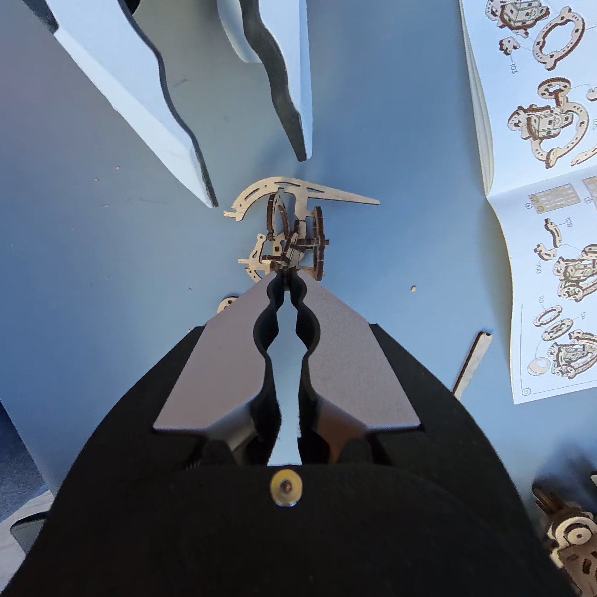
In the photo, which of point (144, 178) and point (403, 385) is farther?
point (144, 178)

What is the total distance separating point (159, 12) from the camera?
0.153 m

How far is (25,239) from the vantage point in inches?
7.17

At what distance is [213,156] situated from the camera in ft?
0.557

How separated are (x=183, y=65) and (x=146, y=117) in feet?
0.332

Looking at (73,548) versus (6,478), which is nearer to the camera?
(73,548)

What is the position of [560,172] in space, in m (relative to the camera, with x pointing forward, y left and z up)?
(0.167, -0.155, 0.075)

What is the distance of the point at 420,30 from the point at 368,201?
99mm

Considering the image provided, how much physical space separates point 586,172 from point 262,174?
0.193 m

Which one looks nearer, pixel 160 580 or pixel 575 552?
pixel 160 580

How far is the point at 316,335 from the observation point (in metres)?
0.092

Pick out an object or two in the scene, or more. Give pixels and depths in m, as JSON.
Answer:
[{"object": "assembly", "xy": [293, 239], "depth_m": 0.148}]

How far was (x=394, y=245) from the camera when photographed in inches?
7.13

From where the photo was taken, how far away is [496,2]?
0.148 meters

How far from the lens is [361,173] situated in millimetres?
171

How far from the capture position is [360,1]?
15.1cm

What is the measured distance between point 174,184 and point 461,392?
24.3 cm

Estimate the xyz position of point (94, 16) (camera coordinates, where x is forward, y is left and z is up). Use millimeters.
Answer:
(77, 59, 81)
